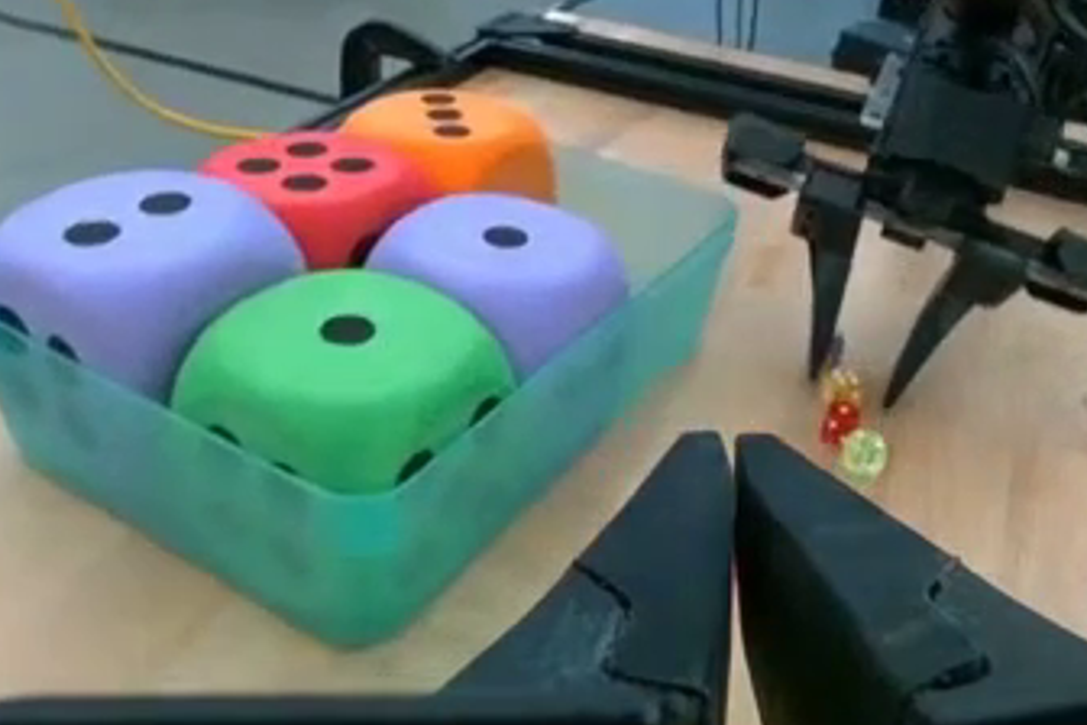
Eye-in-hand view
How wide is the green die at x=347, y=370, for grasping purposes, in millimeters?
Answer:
Approximately 78 mm.
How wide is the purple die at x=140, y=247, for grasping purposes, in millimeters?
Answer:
Approximately 77 mm.
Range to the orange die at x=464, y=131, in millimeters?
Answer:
Looks like 455 mm.
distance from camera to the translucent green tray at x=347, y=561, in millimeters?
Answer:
Its depth is about 292 mm.
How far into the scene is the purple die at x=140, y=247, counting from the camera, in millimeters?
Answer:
About 319 mm.
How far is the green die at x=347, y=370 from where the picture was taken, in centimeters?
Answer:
29.9 cm.
